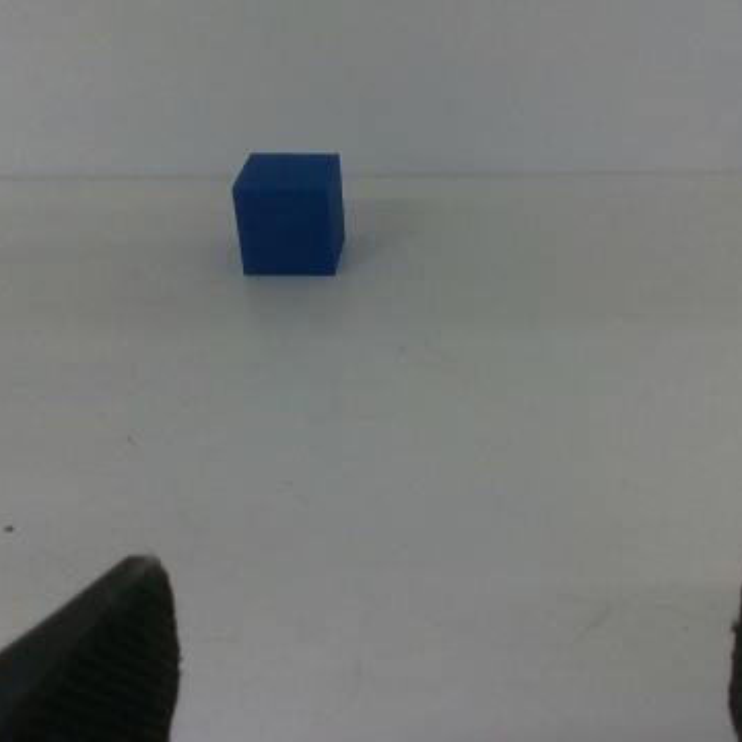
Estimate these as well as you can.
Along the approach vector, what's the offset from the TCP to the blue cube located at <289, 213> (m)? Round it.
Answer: 0.39 m
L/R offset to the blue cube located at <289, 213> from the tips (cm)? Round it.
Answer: left: 7 cm
